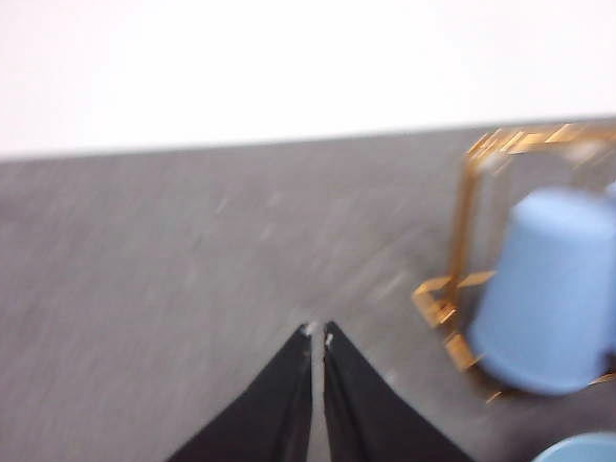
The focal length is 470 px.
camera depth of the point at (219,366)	374mm
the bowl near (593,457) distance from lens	256mm
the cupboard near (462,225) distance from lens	340mm
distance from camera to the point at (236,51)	672mm
